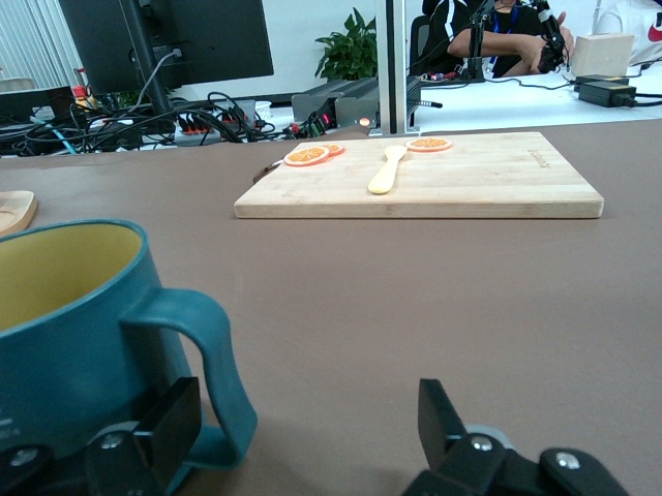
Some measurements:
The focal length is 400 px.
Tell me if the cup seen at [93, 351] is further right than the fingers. No.
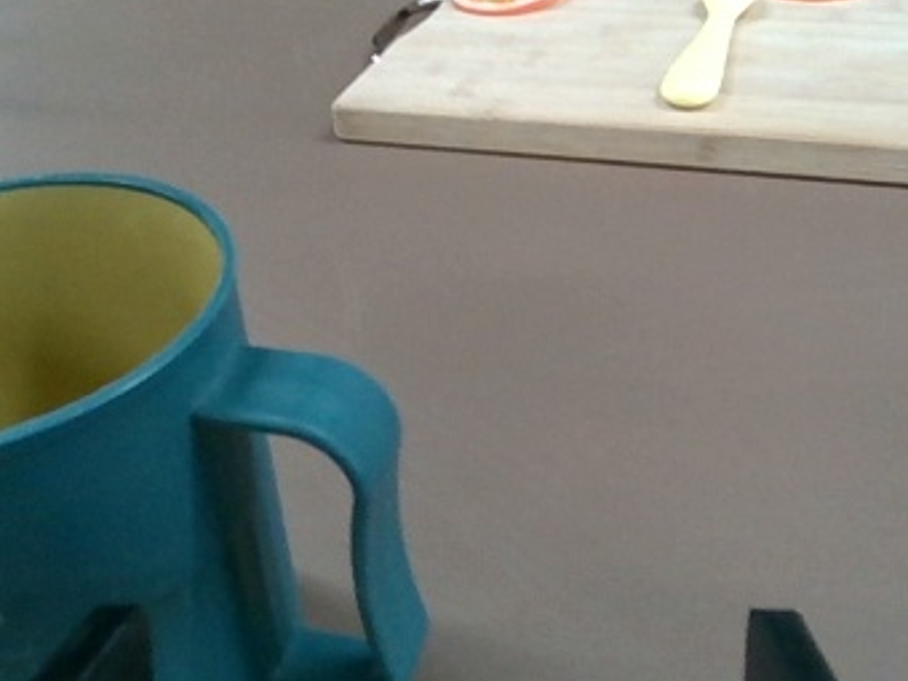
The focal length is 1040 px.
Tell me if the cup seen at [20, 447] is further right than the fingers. No.
